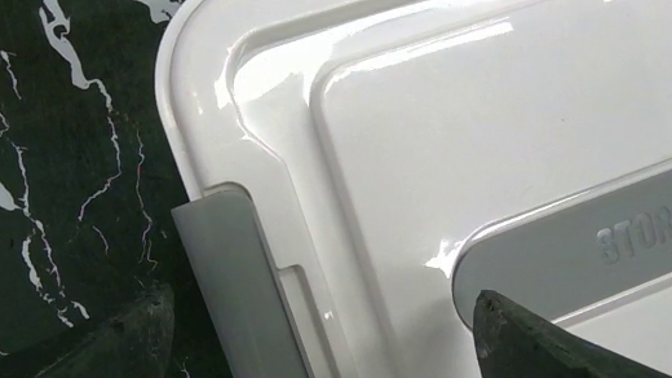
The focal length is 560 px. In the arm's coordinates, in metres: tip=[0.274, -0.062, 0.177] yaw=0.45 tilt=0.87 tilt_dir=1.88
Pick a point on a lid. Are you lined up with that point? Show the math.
Lid: at (547, 110)
Going straight down, the gripper lands at: (320, 298)
Gap right in the image ≈ 0.068 m
Gap up in the image ≈ 0.054 m
Image right, in the arm's axes = (cos(yaw), sin(yaw)) = (cos(0.45), sin(0.45)) = (0.900, 0.435)
Image up, in the arm's axes = (-sin(yaw), cos(yaw)) = (-0.435, 0.900)
Move = gap right × image right + gap up × image up = 0.068 × (0.900, 0.435) + 0.054 × (-0.435, 0.900) = (0.038, 0.078) m
Goal = tip + move = (0.274, -0.062) + (0.038, 0.078) = (0.312, 0.016) m
Distance to move = √(0.038² + 0.078²) = 0.087 m
Lined up (within 0.02 m)? 0.087 ≥ 0.02, so no
